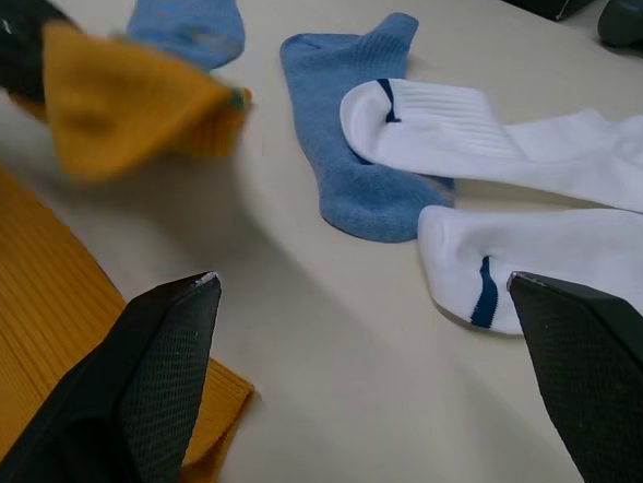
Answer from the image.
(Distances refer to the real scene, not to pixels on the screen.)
[INFO] the point at (396, 326) distance from the point at (631, 316): 10.1 centimeters
[INFO] the point at (318, 433) distance from the point at (489, 420): 5.9 centimeters
[INFO] the point at (440, 176) distance from the point at (468, 405): 11.3 centimeters
[INFO] range to the point at (312, 314): 16.6 centimeters
[INFO] the point at (631, 316) depth from viewpoint: 7.0 centimeters
[INFO] closest between the point at (318, 433) and the point at (396, 326): the point at (318, 433)
[INFO] d_depth(the point at (440, 176), the point at (489, 420)): 7.1 centimeters
